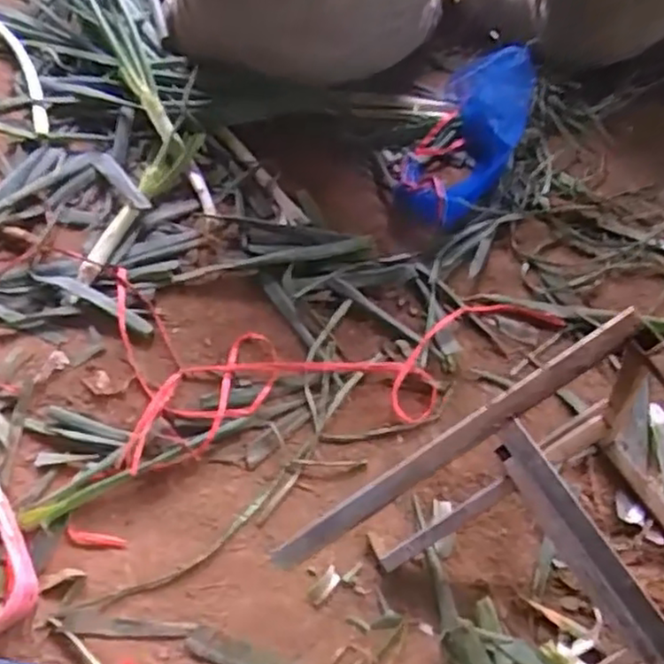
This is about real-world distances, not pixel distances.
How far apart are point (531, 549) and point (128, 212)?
995 millimetres

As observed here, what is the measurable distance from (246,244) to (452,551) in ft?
2.314

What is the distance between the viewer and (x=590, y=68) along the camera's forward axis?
161.5 cm

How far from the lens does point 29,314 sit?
129.4 centimetres

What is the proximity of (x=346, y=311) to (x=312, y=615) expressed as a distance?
53.7 cm

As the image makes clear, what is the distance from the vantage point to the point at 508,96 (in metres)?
1.599

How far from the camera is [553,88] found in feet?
5.238

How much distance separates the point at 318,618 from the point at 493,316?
0.627m

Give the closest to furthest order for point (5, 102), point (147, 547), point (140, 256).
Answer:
point (147, 547)
point (140, 256)
point (5, 102)

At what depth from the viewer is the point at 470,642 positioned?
103.3 centimetres

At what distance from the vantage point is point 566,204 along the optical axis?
1446mm

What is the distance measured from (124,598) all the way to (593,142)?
4.452ft

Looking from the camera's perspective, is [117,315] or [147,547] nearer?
[147,547]

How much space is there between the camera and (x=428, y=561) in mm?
1095

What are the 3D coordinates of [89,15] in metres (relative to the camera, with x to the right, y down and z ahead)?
(-0.548, -0.716, 1.552)

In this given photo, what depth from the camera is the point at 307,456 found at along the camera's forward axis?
1.161 meters

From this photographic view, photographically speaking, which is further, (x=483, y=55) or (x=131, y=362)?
(x=483, y=55)

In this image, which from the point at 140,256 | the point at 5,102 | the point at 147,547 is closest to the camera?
the point at 147,547

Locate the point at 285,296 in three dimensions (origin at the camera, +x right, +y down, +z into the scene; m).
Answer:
(-0.088, -0.068, 1.295)

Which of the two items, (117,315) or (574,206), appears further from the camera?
(574,206)

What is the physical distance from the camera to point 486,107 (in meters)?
1.578

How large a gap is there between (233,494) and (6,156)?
94.2 cm

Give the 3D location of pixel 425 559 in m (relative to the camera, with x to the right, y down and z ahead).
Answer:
(0.149, 0.363, 1.096)
